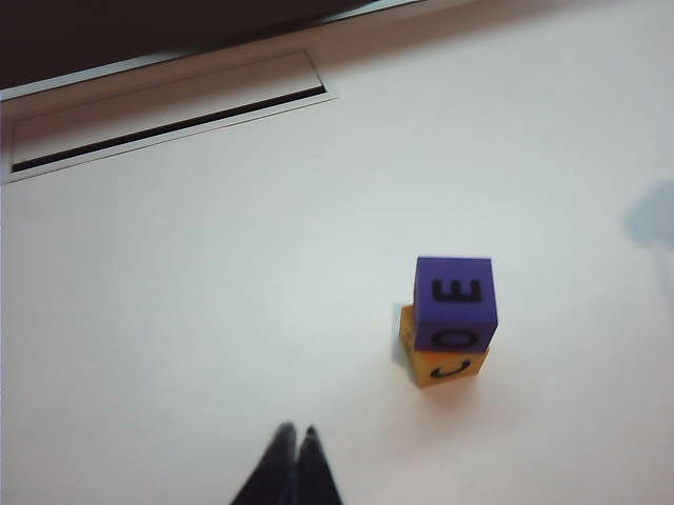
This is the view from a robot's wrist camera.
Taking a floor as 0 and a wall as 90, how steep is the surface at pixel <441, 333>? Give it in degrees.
90

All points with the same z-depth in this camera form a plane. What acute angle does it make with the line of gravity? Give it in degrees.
55

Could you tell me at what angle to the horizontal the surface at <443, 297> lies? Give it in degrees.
0

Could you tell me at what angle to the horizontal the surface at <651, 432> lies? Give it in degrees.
0

